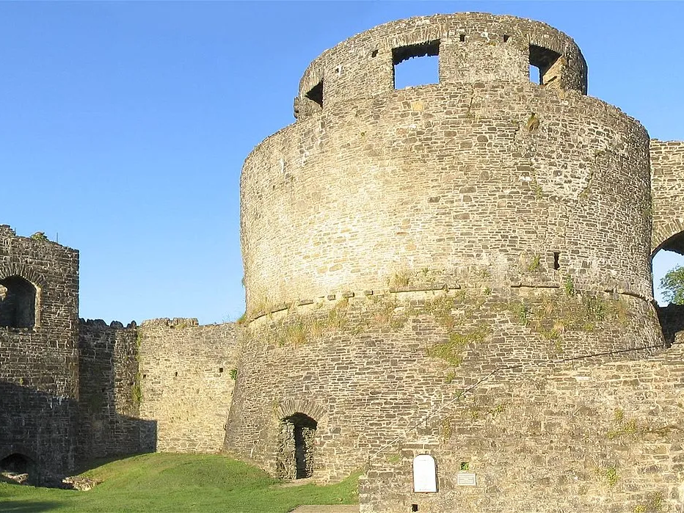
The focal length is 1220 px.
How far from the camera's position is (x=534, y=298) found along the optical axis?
77.1 feet

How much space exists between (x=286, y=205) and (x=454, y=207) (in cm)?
382

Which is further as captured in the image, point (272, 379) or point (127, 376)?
point (127, 376)

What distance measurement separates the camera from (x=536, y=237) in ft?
78.0

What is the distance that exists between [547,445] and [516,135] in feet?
26.1

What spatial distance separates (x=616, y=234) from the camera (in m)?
24.9

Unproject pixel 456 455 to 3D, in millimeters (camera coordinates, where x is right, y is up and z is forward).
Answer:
(1667, -2905, 18077)

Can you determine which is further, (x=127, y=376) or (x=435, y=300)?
(x=127, y=376)

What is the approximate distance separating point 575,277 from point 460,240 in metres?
2.36

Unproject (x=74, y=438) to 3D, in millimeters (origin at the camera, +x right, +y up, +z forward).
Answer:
(-6506, -4436, 29388)

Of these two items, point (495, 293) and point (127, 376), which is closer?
point (495, 293)

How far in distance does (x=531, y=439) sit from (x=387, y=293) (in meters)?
6.25

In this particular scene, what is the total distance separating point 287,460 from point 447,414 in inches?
287

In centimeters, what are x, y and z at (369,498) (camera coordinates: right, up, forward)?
(40, -358, 1821)

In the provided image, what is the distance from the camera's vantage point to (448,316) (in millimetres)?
23200

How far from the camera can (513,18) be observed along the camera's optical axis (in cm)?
2574

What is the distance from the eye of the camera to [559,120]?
970 inches

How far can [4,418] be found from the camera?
91.5 ft

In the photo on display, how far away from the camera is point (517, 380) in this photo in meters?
18.3

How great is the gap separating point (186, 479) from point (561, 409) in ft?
30.3

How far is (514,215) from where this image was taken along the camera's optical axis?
23747 millimetres
